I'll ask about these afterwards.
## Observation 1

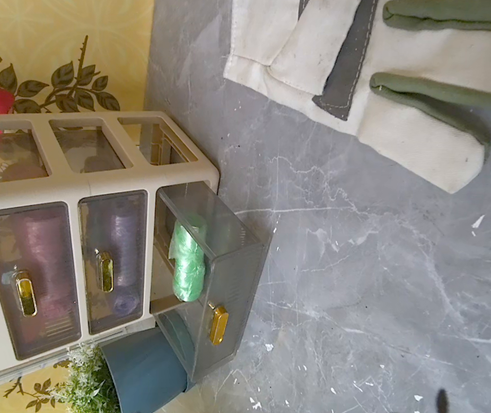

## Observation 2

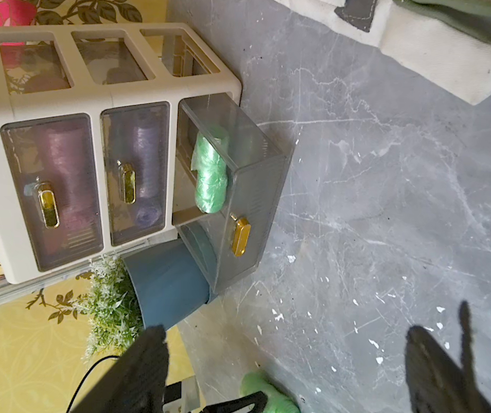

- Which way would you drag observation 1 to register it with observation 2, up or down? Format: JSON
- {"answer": "up"}
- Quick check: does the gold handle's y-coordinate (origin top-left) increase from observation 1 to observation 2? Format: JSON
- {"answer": "no"}
